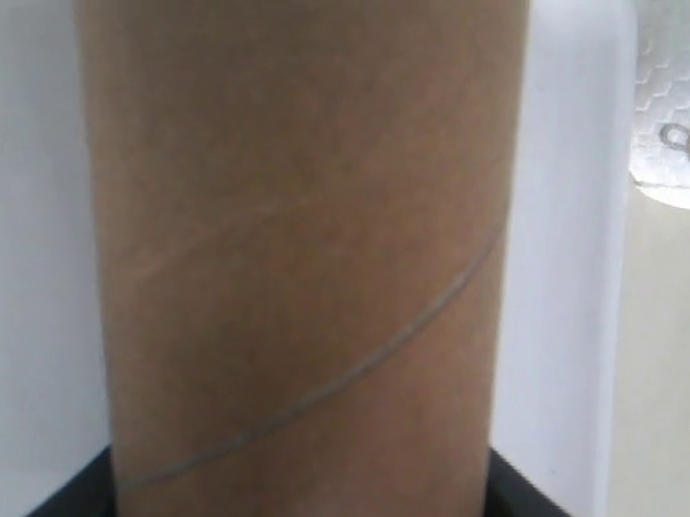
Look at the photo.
Is the brown tube inside 10 cm of the manipulator's finger tips?
A: Yes B: No
A

